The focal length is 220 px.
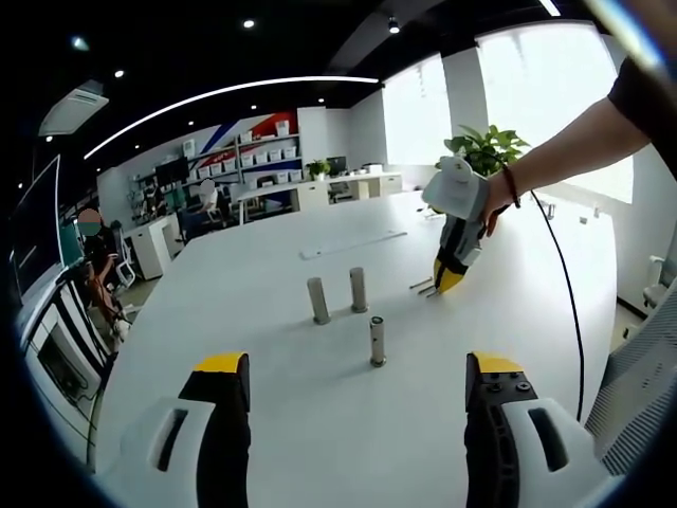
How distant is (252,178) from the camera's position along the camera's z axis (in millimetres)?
4483

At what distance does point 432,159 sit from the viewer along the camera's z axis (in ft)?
10.641

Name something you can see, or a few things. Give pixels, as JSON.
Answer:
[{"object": "leafy plant", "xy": [481, 148]}]

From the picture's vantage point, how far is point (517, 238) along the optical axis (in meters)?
0.512

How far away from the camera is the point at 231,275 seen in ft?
1.528

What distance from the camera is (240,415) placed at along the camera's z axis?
0.207 ft

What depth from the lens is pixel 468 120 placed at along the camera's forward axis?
2.198 metres

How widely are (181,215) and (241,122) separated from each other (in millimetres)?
2748

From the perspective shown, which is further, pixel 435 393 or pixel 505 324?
pixel 505 324

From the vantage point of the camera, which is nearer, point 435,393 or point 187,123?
point 435,393

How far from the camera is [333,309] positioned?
0.330m

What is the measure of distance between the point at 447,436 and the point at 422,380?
71 millimetres

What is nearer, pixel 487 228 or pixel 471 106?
pixel 487 228

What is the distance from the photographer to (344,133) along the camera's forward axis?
17.391 ft

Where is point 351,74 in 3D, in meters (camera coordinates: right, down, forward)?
(-0.005, -3.742, 3.462)

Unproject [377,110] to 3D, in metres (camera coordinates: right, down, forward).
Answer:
(0.549, -3.208, 4.121)

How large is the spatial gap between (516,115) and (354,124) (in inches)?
172.16

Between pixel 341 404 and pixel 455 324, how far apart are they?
17.9cm
